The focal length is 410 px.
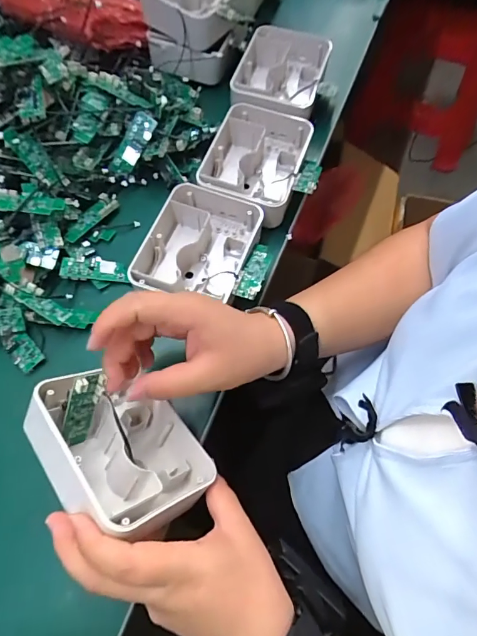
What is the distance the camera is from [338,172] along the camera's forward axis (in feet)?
2.940

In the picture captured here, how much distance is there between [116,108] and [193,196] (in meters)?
0.127

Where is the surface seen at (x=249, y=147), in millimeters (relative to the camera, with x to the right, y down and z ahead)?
(13, -203, 488)

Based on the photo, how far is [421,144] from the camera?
4.040 ft

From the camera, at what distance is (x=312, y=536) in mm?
431

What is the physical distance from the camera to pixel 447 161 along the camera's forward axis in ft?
4.284

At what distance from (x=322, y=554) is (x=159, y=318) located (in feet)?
1.033

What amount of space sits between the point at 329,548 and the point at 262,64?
0.563 metres

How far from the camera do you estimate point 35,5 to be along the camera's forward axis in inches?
18.47

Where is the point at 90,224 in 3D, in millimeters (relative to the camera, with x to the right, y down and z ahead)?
(-158, -100, 437)

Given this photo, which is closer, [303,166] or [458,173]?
[303,166]

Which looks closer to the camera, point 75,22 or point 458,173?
point 75,22

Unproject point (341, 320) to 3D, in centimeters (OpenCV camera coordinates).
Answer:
(9.1, 0.2, 36.2)

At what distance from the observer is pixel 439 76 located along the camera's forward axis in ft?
4.776

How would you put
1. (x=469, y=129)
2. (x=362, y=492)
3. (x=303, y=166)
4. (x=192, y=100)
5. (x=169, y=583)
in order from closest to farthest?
1. (x=169, y=583)
2. (x=362, y=492)
3. (x=303, y=166)
4. (x=192, y=100)
5. (x=469, y=129)

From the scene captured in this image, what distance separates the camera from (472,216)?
0.322m

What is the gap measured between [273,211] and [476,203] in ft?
0.598

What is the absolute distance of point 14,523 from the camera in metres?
0.370

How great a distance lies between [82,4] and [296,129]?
275 millimetres

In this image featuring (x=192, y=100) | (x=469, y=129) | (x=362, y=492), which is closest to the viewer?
(x=362, y=492)

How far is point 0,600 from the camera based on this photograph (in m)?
0.341

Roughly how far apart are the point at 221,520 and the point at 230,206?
296 mm

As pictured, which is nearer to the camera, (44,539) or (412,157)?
(44,539)
